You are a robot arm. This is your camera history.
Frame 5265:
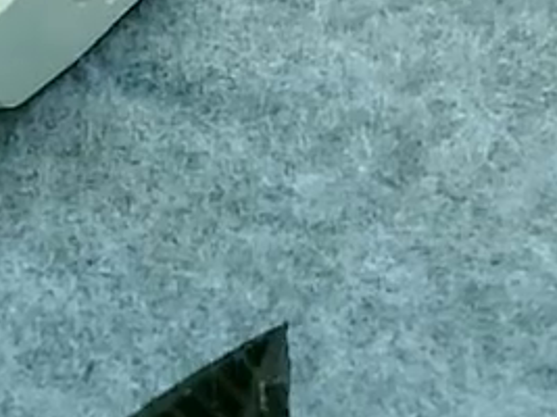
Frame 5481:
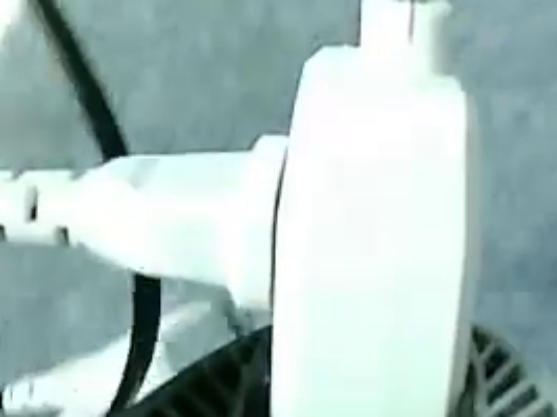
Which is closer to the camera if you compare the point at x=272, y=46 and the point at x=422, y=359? the point at x=422, y=359
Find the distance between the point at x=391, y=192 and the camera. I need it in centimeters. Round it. 10 centimeters
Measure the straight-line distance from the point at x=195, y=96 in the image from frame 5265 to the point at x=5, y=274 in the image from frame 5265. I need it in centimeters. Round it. 4 centimeters
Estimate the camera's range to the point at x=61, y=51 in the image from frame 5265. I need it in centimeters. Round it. 16 centimeters
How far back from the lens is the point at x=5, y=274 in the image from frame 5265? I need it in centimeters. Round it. 15 centimeters
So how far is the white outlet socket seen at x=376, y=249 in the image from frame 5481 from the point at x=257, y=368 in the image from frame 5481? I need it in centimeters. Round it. 3 centimeters
